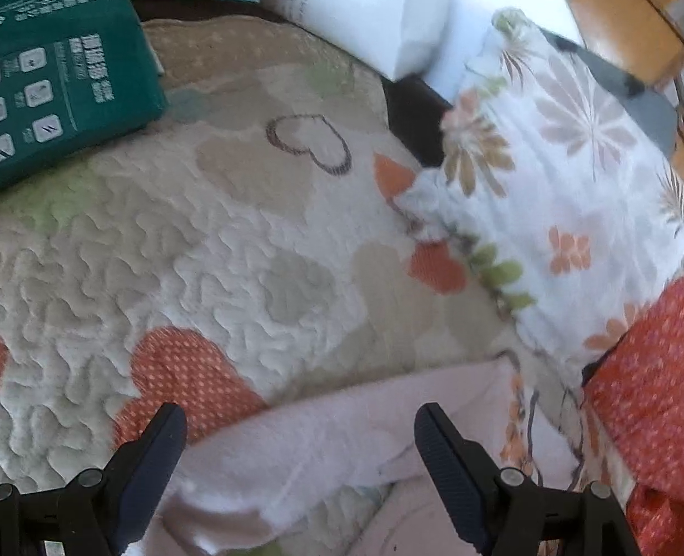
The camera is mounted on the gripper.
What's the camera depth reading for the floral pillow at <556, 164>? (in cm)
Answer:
37.9cm
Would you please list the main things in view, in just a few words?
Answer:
Quilt, pink cloth, floral fabric, green package, red fabric, gripper fingers
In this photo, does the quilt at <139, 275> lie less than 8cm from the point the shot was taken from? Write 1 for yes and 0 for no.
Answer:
0
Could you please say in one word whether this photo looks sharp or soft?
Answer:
Soft
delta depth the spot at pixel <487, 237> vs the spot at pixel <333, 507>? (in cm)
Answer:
23.2cm
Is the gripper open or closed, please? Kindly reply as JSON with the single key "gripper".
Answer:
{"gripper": "open"}
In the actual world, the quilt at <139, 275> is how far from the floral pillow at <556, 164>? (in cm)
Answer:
48.6cm
